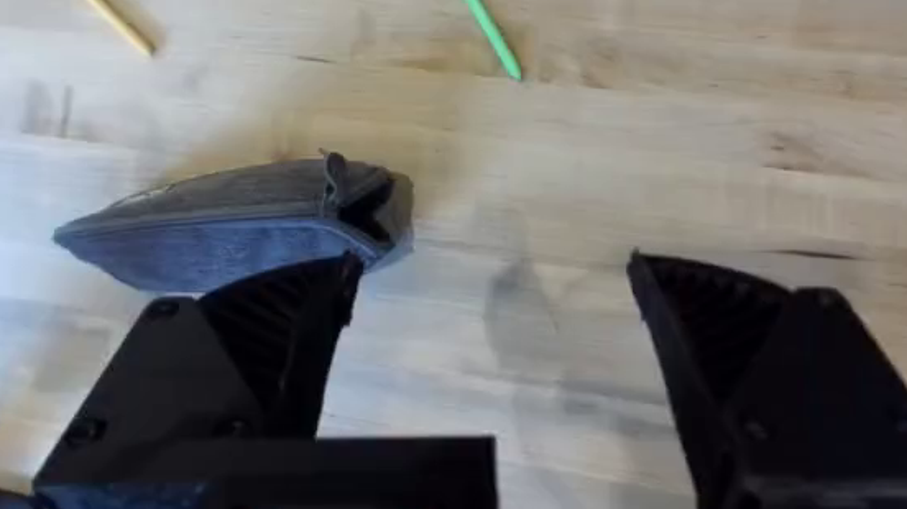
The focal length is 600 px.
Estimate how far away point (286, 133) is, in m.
0.49
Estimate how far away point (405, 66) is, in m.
0.48
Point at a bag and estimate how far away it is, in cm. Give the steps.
Position in the image: (235, 224)
Edges: (69, 249), (409, 202)
Apparent span = sqrt((409 - 69)**2 + (249 - 202)**2) = 343 px
Physical span ~ 24.1 cm
Distance = focal length * physical span / apparent span = 600 * 24.1 / 343 = 42.2 cm
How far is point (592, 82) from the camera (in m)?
0.46
